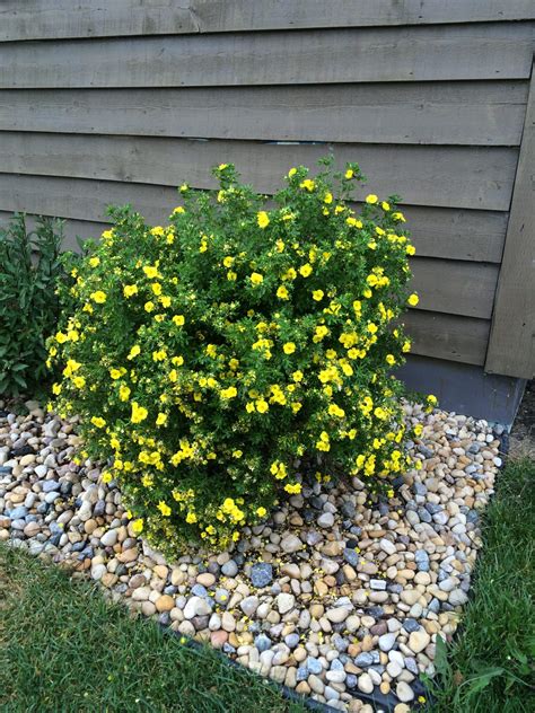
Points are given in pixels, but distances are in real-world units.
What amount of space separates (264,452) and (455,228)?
1.41 meters

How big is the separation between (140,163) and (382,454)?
2212 millimetres

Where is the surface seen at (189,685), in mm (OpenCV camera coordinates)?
(-221, 926, 1732)

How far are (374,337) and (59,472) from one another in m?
1.49

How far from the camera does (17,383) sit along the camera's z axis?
3.09 meters

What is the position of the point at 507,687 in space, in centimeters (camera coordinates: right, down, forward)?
(66, 90, 168)

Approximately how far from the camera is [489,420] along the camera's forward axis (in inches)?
120

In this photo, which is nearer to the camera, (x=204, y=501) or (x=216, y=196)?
(x=204, y=501)

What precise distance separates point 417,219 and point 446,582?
160cm

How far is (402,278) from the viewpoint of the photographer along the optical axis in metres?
2.55

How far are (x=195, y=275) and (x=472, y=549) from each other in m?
1.41

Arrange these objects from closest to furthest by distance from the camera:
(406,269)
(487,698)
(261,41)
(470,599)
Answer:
1. (487,698)
2. (470,599)
3. (406,269)
4. (261,41)

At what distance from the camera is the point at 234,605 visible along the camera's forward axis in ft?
6.56

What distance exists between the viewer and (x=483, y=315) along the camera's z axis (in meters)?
2.86

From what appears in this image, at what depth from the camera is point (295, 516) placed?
2.31 meters

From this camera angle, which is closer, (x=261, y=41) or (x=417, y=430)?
(x=417, y=430)

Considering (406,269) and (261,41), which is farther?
(261,41)

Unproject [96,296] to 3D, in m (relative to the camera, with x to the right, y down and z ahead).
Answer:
(-0.57, -0.20, 2.05)

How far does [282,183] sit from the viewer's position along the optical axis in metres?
3.09

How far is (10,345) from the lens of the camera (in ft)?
9.77

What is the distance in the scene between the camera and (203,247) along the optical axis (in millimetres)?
2064

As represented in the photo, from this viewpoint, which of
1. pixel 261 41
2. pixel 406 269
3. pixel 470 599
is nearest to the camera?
pixel 470 599

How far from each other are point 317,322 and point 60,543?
128 cm
